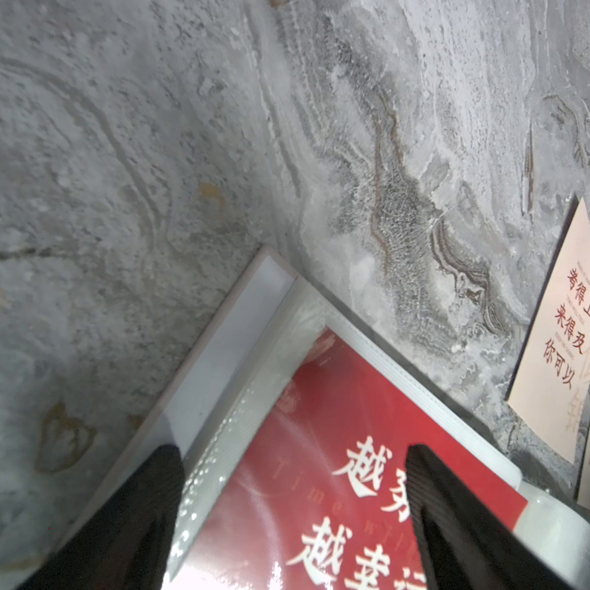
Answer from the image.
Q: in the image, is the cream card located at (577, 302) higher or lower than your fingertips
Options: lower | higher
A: higher
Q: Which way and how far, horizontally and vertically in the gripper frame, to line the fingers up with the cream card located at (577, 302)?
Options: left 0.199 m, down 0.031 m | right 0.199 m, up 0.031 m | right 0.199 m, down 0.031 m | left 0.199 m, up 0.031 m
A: right 0.199 m, down 0.031 m
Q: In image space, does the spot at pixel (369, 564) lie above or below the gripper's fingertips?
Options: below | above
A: below
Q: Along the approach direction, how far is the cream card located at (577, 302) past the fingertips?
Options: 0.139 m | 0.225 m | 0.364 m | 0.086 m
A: 0.139 m
